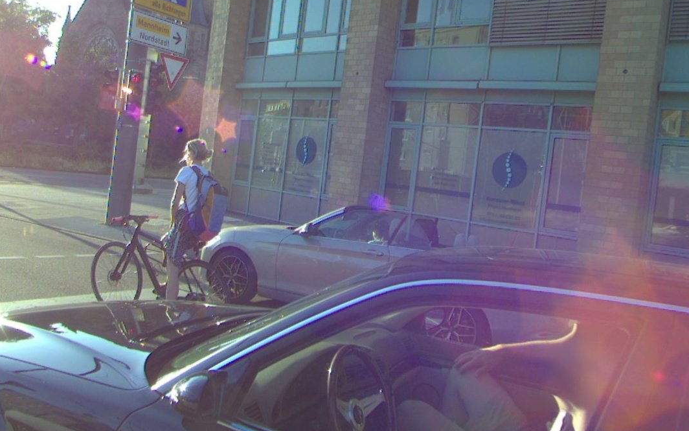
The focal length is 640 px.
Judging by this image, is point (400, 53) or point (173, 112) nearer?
point (400, 53)

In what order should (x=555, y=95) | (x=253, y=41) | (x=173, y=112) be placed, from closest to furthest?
(x=555, y=95)
(x=253, y=41)
(x=173, y=112)

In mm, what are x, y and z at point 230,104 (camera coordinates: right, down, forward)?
(-3342, -3099, 18191)

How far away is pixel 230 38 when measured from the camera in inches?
706

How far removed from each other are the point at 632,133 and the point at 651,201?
52.3 inches

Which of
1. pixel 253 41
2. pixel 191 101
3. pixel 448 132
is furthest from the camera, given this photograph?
pixel 191 101

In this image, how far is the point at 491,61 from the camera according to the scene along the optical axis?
44.3 feet

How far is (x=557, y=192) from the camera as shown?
12837mm

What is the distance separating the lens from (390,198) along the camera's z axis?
14909 mm

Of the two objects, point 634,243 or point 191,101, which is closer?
point 634,243

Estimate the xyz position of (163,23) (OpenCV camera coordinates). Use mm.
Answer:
(-3853, -3929, 13056)

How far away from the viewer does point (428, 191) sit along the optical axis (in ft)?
47.0

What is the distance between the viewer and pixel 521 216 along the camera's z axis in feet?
43.2

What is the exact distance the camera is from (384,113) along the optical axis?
1482cm

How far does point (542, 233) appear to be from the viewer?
42.5ft

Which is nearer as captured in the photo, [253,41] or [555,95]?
[555,95]

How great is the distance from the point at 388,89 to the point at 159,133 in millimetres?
64066

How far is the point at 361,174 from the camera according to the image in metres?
14.5

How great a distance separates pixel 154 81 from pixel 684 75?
1681 cm

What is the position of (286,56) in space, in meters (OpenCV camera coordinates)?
(-1.59, -4.15, 17.11)

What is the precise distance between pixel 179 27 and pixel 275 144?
4.71 meters

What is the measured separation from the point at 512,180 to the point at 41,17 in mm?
63976

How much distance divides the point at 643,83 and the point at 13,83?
57.7 m
